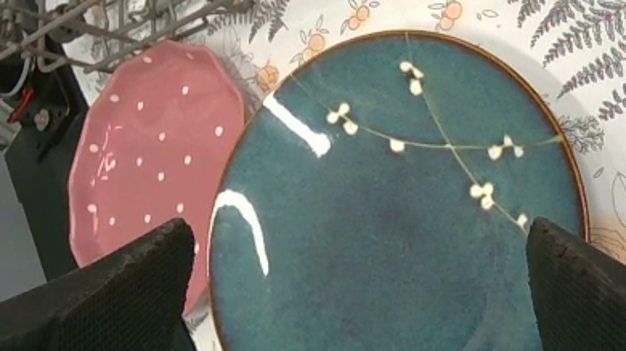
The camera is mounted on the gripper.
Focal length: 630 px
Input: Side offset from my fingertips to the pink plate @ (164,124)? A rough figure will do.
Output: Maybe 143 mm to the left.
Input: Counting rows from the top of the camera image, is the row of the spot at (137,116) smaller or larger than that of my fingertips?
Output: The row number is smaller for the spot at (137,116).
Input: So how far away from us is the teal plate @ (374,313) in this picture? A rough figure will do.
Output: It's about 322 mm away.
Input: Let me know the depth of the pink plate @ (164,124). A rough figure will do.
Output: It's 453 mm away.
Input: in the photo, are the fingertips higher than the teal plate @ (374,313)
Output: Yes.
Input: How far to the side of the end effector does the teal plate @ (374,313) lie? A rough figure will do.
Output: 7 mm to the right, roughly.
